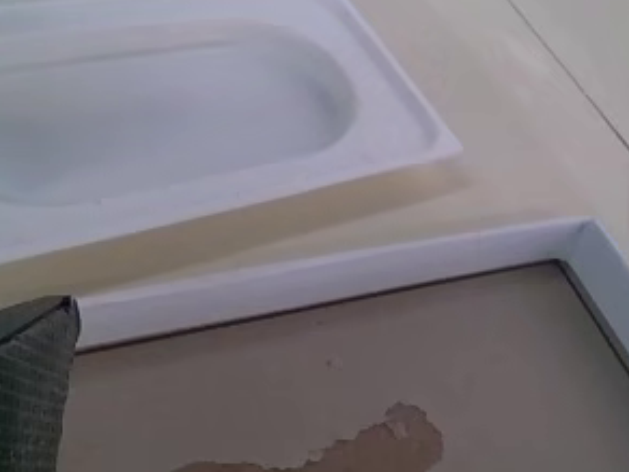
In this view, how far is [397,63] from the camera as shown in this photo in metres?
0.296

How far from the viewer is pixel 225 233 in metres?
0.243

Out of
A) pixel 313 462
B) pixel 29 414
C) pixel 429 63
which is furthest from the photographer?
pixel 429 63

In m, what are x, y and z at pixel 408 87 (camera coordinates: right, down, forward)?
(0.032, -0.050, 0.291)

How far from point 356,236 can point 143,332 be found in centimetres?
7.8

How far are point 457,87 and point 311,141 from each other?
0.245ft

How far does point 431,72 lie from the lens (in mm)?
321

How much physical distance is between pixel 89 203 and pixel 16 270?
0.092 ft

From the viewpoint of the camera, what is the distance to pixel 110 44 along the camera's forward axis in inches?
10.52

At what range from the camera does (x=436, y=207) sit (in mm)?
276

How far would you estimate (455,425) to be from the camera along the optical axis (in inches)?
8.77

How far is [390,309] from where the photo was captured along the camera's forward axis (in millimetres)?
241

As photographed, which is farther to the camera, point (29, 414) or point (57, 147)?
point (57, 147)

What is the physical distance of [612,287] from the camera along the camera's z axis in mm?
263

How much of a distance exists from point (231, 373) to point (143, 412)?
0.025m

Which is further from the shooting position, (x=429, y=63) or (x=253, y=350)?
(x=429, y=63)

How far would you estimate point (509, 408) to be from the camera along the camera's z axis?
23.2cm

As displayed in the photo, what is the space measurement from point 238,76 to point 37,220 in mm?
94

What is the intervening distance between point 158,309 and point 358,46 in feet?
0.444

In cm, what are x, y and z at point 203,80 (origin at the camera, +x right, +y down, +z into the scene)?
(-3.6, -5.0, 27.6)

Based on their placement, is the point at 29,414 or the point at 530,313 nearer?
the point at 29,414

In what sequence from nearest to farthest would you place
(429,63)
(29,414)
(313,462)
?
(29,414) < (313,462) < (429,63)

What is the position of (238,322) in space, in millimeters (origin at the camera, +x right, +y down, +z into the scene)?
(-20, 23, 221)
